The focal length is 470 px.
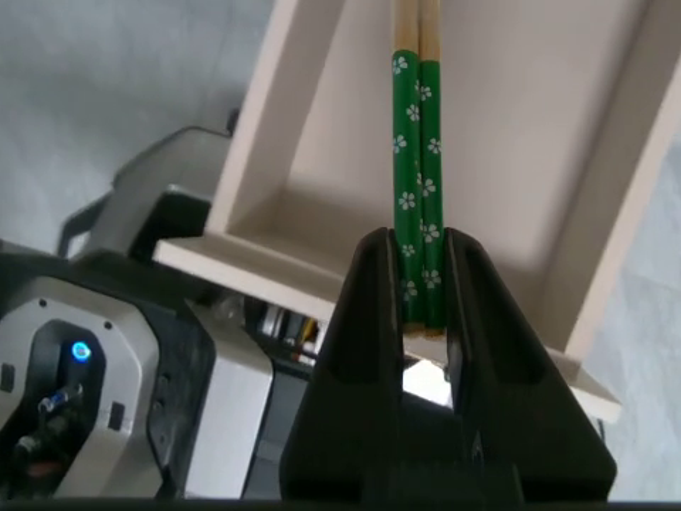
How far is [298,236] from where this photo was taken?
552mm

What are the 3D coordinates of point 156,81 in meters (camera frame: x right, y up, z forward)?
(-0.368, 0.352, 0.973)

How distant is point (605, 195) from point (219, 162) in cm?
52.0

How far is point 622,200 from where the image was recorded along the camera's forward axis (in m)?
0.386

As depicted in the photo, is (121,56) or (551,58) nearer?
(551,58)

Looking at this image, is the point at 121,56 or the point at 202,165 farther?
the point at 121,56

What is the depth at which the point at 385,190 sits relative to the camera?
1.759 ft

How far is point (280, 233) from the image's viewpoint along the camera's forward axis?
0.554 meters

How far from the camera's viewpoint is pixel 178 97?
3.182ft

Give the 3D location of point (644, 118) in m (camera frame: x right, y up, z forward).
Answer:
(0.275, 0.124, 0.392)

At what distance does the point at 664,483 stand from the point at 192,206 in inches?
41.16

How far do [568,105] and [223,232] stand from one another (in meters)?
0.400

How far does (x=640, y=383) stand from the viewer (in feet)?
2.817

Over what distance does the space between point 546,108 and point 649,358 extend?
0.622 m

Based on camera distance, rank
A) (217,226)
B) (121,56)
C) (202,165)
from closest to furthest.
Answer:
1. (217,226)
2. (202,165)
3. (121,56)

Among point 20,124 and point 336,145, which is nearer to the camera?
point 336,145

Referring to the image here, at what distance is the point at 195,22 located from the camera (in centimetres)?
93.2

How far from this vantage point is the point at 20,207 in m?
1.062

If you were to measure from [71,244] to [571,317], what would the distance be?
2.521ft

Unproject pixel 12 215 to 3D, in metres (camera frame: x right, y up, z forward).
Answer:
(-0.706, 0.088, 1.068)

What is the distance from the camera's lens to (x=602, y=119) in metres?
0.491

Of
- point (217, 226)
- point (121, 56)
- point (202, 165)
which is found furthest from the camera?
point (121, 56)

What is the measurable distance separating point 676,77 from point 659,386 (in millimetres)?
720
